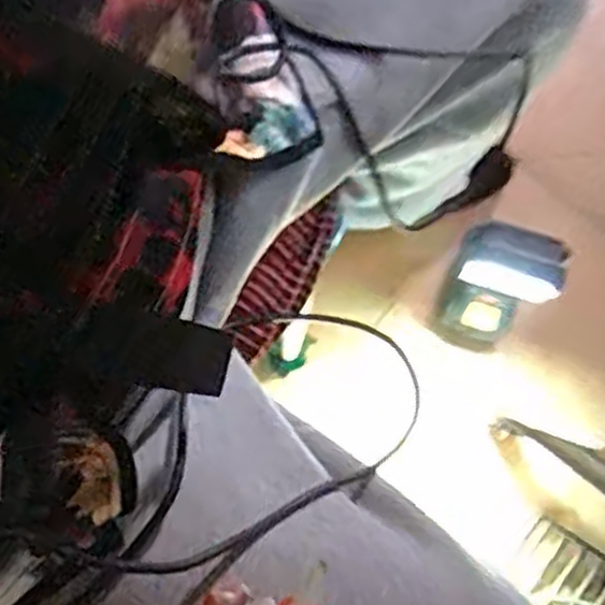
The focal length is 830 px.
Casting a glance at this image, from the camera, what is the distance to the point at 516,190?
111.3 cm

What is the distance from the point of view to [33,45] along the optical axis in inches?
8.84

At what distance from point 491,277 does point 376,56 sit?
1.317 feet

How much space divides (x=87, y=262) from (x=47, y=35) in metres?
0.092

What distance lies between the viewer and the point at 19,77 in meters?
0.224

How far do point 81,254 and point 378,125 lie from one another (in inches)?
10.91

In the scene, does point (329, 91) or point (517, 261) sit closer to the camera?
point (329, 91)

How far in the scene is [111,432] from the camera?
1.135ft

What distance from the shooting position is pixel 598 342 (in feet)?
3.389

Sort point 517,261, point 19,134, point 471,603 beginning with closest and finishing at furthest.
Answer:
1. point 19,134
2. point 471,603
3. point 517,261

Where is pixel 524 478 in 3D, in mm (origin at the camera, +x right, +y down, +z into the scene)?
(249, 198, 944)

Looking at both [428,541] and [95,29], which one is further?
[428,541]

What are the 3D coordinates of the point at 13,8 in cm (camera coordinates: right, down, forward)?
(-7.5, -7.6, 21.7)

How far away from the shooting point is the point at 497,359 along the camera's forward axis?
0.997 meters

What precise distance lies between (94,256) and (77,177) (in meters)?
0.042

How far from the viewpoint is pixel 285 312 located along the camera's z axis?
540 mm

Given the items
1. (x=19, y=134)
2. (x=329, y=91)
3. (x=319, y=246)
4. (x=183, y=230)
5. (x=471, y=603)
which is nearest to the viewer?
(x=19, y=134)

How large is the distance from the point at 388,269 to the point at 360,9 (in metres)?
0.531

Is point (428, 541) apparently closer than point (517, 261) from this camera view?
Yes

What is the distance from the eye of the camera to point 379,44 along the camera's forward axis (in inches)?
19.90

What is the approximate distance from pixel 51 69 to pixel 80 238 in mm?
68

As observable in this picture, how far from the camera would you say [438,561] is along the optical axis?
42.3cm

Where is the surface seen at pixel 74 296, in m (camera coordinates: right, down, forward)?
(-0.083, -0.002, 0.299)
